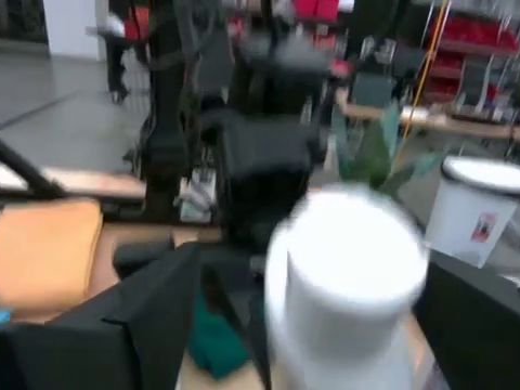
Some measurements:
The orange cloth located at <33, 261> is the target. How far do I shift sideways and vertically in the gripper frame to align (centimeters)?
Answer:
30.4 to the left and 16.9 down
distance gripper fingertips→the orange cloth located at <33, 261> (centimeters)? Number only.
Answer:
44.4
